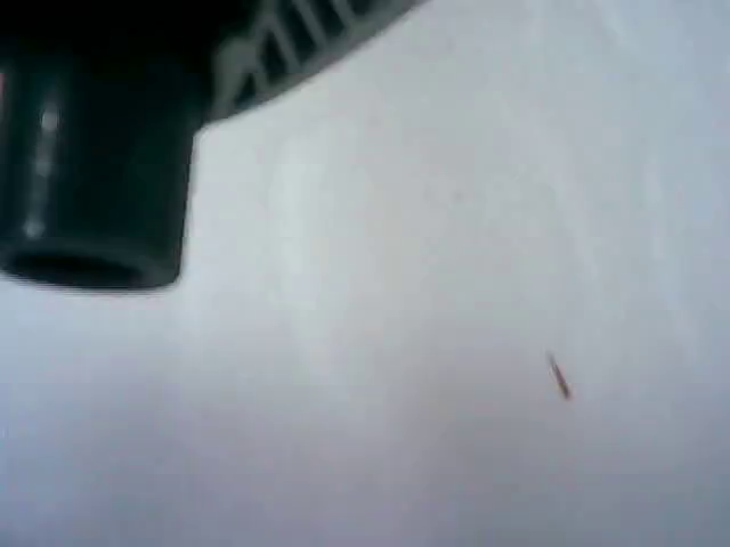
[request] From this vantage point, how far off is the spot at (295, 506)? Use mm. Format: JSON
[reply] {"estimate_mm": 72}
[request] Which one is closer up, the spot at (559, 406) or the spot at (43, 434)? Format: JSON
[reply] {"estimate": "spot at (43, 434)"}
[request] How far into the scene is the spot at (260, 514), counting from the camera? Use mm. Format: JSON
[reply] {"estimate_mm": 70}
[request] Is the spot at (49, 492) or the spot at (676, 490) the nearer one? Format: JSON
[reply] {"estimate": "spot at (49, 492)"}
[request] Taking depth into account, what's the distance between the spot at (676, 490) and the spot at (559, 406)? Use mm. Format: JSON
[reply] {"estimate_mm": 28}
